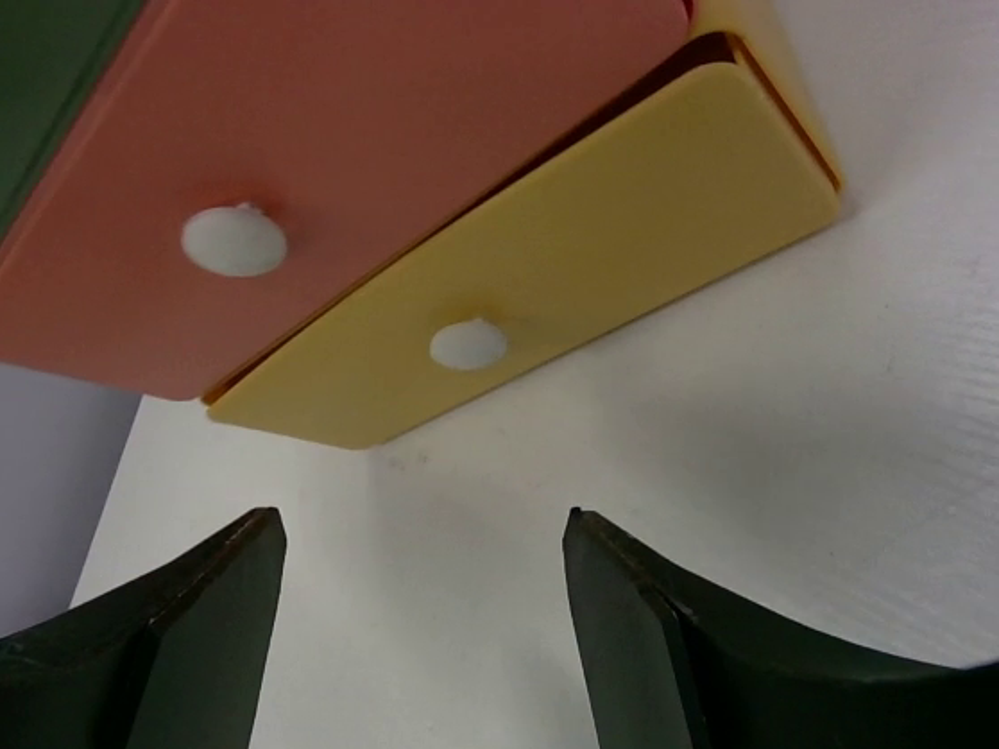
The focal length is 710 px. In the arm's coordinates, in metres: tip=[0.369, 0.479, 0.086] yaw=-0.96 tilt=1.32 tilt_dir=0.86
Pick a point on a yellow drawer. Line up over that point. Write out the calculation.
Yellow drawer: pixel (690, 187)
Where the gripper would land: (608, 566)
Offset right in the image ≈ 0.057 m
Offset up in the image ≈ 0.069 m
Image right, in the arm's axes = (cos(yaw), sin(yaw)) = (cos(-0.96), sin(-0.96)) = (0.574, -0.819)
Image up, in the arm's axes = (-sin(yaw), cos(yaw)) = (0.819, 0.574)
Move = offset right × image right + offset up × image up = 0.057 × (0.574, -0.819) + 0.069 × (0.819, 0.574) = (0.089, -0.007) m
New position = tip + move = (0.369, 0.479) + (0.089, -0.007) = (0.458, 0.472) m
Distance to move = √(0.089² + (-0.007)²) = 0.089 m
Lined up before the move (within 0.02 m)? 0.089 ≥ 0.02, so no
